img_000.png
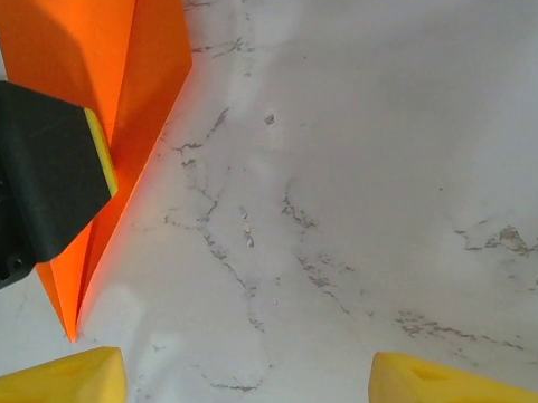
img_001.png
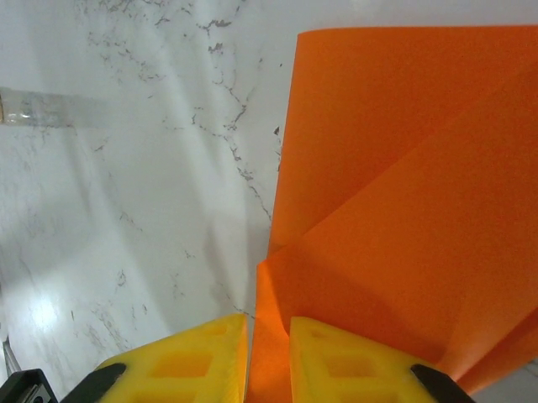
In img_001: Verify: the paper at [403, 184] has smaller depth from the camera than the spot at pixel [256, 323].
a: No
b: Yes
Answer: b
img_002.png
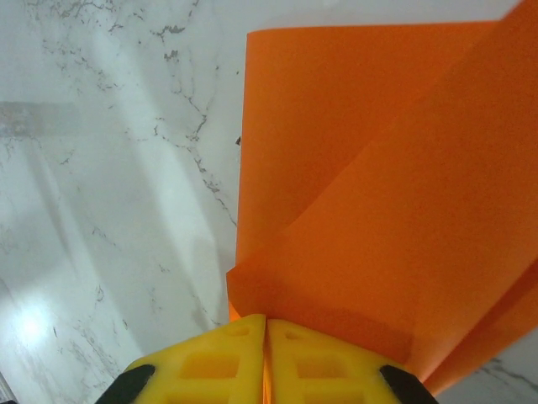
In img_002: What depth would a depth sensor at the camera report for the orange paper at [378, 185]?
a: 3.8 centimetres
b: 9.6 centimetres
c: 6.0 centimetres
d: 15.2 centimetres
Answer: c
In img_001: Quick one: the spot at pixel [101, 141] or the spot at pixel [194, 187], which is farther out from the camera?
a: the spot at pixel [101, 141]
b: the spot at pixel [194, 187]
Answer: a
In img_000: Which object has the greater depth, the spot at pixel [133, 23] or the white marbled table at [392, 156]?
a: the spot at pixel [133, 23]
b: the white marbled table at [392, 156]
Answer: a
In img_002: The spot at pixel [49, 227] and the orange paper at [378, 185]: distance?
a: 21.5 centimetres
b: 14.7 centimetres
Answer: a
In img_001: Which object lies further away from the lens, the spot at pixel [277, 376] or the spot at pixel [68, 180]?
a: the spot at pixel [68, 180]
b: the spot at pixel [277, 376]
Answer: a
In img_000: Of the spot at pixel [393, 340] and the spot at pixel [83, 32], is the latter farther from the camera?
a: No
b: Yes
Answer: b
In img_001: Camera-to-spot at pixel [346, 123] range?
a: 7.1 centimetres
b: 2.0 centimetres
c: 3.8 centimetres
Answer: a
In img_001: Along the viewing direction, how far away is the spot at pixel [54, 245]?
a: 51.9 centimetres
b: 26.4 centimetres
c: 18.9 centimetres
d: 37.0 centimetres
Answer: b
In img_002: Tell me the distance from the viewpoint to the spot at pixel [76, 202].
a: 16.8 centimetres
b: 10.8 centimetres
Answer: a
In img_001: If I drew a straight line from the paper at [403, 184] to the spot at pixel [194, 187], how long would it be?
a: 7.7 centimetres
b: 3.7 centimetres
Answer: a
